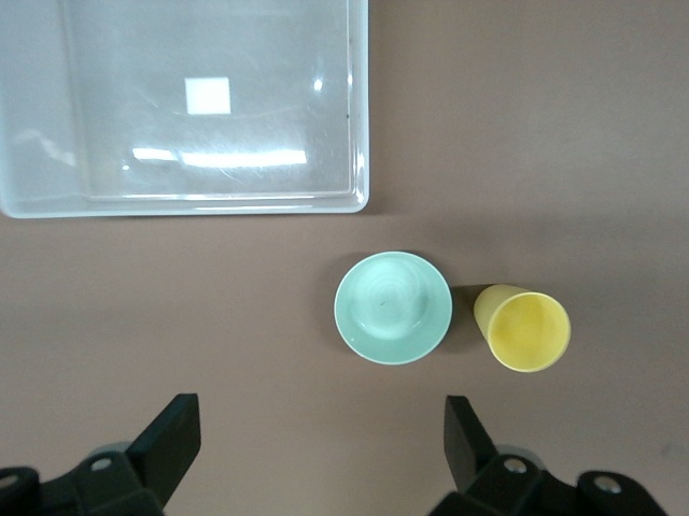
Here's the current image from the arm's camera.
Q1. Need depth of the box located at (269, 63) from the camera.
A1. 42.3 centimeters.

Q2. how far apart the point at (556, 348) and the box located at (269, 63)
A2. approx 39.8 centimeters

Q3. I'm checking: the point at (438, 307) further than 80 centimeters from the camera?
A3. nope

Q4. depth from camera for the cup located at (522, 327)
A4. I'd say 44.6 centimeters.

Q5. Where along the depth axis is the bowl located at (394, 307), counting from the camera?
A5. I'd estimate 46.6 centimeters.

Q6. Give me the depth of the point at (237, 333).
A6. The point at (237, 333) sits about 47.2 centimeters away.

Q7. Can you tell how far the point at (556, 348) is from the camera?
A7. Roughly 39.2 centimeters.

